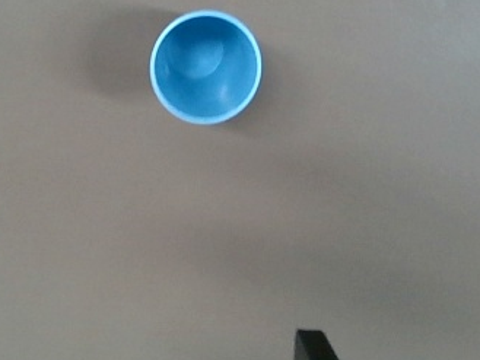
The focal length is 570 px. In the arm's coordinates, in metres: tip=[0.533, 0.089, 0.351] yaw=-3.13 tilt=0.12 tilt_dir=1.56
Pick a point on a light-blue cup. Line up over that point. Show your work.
Light-blue cup: pixel (204, 67)
Going straight down, the gripper lands at: (156, 109)
Error right in the image: about 0.043 m
Error up in the image: about 0.036 m
Image right, in the arm's axes = (cos(yaw), sin(yaw)) = (cos(-3.13), sin(-3.13)) = (-1.000, -0.012)
Image up, in the arm's axes = (-sin(yaw), cos(yaw)) = (0.012, -1.000)
Move = error right * image right + error up * image up = 0.043 * (-1.000, -0.012) + 0.036 * (0.012, -1.000) = (-0.043, -0.037) m
Target = tip + move = (0.533, 0.089) + (-0.043, -0.037) = (0.490, 0.052) m
Length of the move = sqrt((-0.043)^2 + (-0.037)^2) = 0.057 m
Lined up before moving (within 0.02 m)? 0.057 >= 0.02, so no
